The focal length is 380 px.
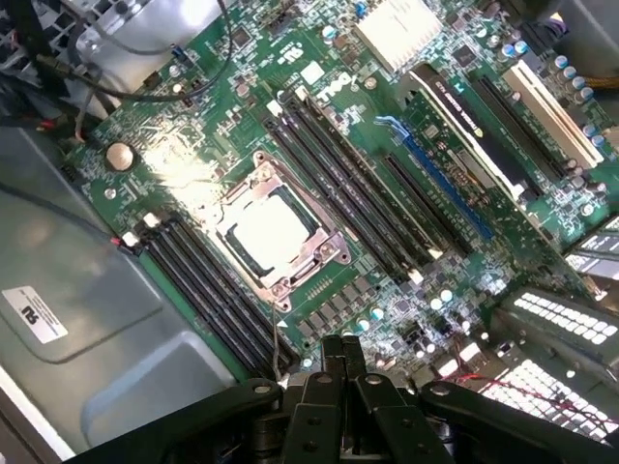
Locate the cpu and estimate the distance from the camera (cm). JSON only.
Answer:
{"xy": [266, 232], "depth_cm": 26.9}

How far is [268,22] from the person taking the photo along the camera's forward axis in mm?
269

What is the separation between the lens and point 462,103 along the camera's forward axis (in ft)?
0.651

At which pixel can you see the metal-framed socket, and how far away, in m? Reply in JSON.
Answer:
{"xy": [309, 264], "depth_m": 0.270}

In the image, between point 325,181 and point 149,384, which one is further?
point 325,181

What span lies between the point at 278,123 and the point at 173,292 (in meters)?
0.145

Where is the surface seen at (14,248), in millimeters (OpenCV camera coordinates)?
(-149, 6, 191)

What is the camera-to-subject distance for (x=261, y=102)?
0.273 m

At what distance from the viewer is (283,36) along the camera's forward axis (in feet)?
0.885

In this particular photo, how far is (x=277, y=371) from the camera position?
0.274 meters

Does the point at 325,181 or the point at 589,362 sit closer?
the point at 589,362

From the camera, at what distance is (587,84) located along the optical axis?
0.254 m

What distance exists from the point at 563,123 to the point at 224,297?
0.259m

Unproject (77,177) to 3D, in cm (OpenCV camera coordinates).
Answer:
(-17.1, -4.4, 27.9)

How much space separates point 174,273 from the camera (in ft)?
0.920

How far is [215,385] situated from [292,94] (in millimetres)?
208

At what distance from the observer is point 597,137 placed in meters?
0.254

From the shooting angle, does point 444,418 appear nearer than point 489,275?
Yes

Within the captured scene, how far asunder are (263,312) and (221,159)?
0.379ft
